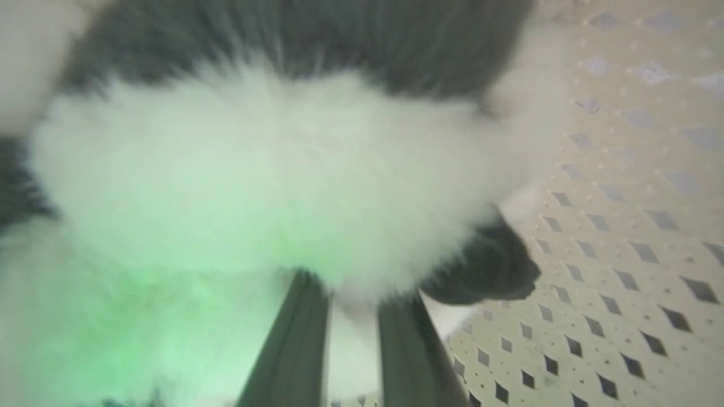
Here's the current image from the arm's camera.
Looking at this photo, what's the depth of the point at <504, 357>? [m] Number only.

0.118

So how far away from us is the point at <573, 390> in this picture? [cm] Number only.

9.5

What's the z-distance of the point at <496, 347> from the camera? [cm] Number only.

12.2

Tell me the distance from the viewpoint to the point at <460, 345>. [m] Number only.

0.133

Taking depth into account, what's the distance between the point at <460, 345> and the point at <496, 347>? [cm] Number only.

1.7

